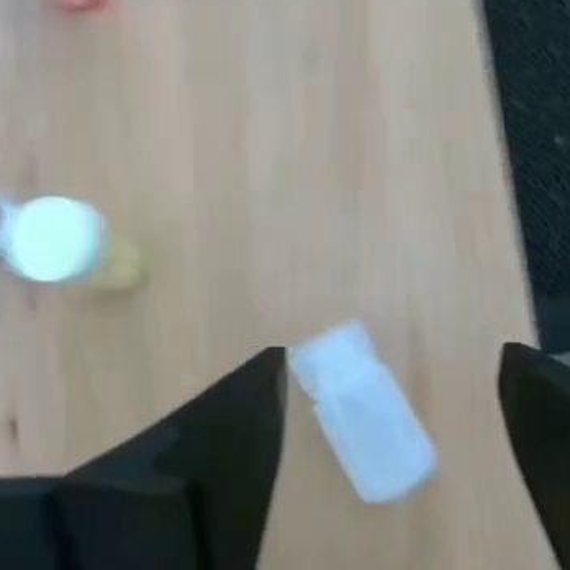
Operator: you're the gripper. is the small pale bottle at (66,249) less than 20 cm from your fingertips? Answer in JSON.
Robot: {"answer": true}
